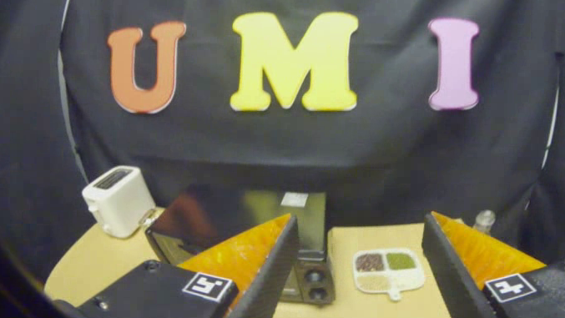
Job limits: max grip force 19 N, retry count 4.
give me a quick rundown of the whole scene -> A gripper with two orange fingers is facing a light wooden table with a white toaster, a dark oven and a white sectioned dish on it. Behind the table hangs a black cloth with the large colored letters U, M and I.
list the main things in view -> toaster, dark oven, sectioned dish, table, black cloth, letters, gripper fingers
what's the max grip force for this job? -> 19 N
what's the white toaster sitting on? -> It's sitting on the light wooden table.
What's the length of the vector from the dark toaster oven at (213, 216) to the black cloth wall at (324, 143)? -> about 39.3 centimeters
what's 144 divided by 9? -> 16
